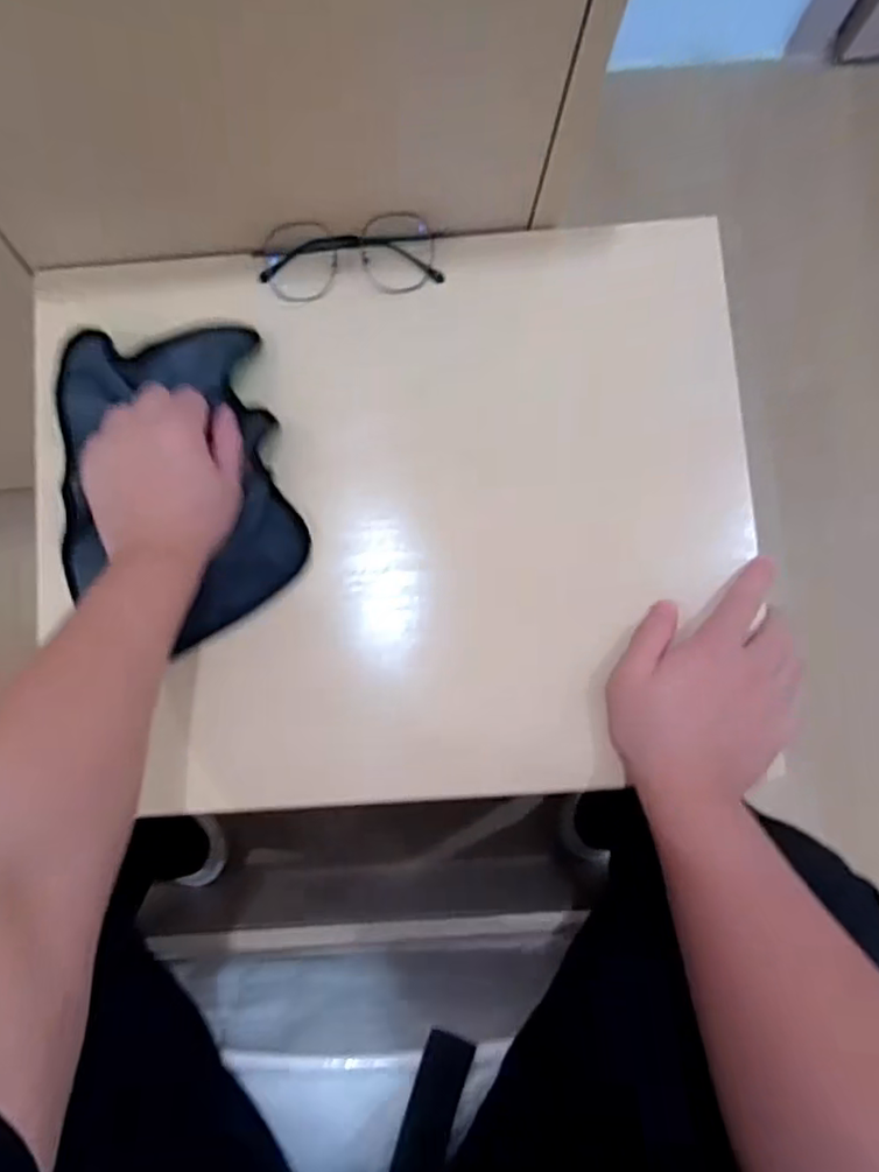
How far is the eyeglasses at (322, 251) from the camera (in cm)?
52.5
